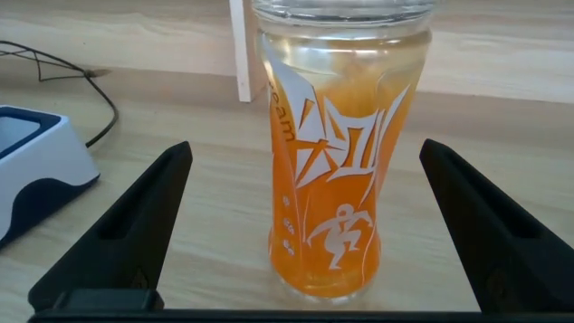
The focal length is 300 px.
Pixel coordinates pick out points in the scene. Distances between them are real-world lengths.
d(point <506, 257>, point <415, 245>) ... 15.2 cm
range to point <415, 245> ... 21.4 cm
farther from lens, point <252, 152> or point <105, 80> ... point <105, 80>
